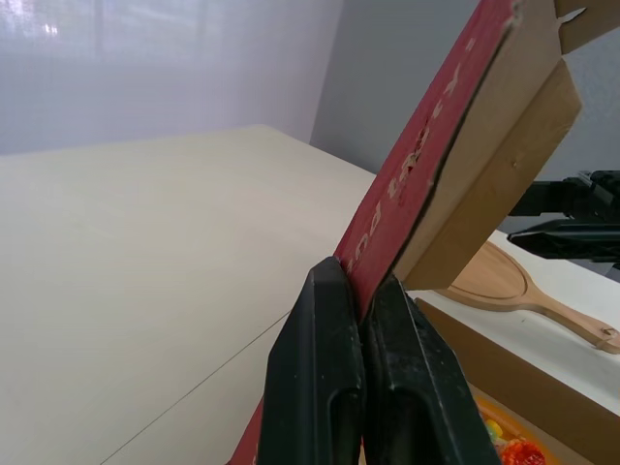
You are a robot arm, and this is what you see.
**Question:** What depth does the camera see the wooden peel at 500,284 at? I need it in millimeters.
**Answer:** 480

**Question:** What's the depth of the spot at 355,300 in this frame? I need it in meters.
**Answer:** 0.072

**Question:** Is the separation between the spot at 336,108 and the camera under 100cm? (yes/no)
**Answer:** yes

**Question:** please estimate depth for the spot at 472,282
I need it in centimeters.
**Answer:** 46.7

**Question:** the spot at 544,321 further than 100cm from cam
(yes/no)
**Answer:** no

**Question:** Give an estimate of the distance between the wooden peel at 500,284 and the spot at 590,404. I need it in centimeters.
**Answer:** 22.2

